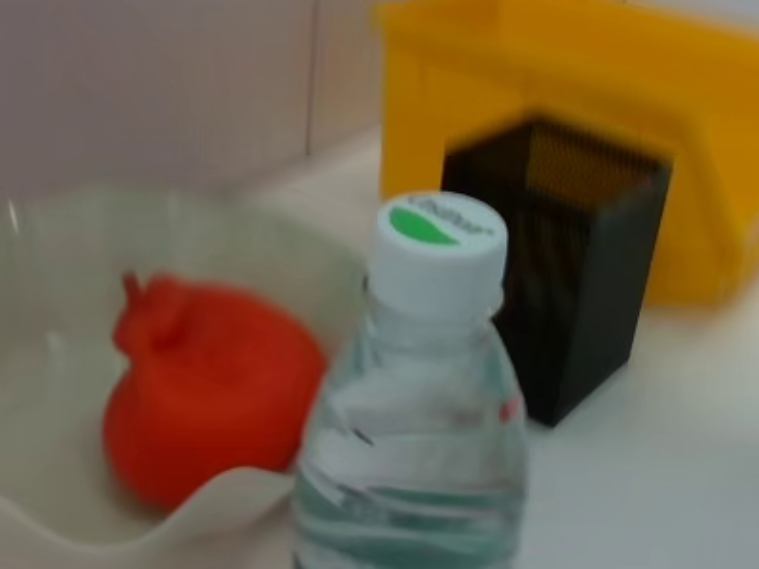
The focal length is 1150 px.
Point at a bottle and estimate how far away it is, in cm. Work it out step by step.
Position in the image: (408, 490)
Edge pixels: (305, 430), (524, 436)
Size in the image = sqrt((524 - 305)^2 + (436 - 430)^2) = 219 px
Physical size: about 5.2 cm
Distance = focal length * physical size / size in the image = 1150 * 5.2 / 219 = 27.3 cm
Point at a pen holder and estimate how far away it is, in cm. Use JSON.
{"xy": [564, 205], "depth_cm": 43.5}
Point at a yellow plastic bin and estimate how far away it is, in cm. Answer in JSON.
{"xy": [498, 46], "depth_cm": 54.8}
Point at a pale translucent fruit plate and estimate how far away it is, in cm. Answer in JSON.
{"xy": [21, 277], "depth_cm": 45.1}
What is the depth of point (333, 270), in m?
0.468
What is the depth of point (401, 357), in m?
0.257
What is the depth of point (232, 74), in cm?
60.3
